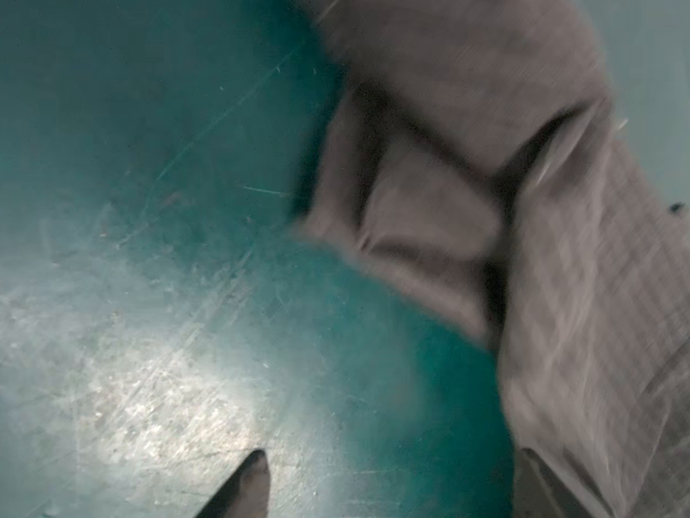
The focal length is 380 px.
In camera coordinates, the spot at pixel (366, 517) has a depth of 21.6 cm.
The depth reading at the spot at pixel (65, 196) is 13.3 cm.
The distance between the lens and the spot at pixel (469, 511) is 25.3 cm.
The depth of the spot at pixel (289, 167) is 15.6 cm.
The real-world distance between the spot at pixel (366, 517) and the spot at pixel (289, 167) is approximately 18.8 cm.
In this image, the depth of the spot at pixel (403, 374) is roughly 20.2 cm.
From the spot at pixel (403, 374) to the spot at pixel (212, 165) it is 13.4 cm.
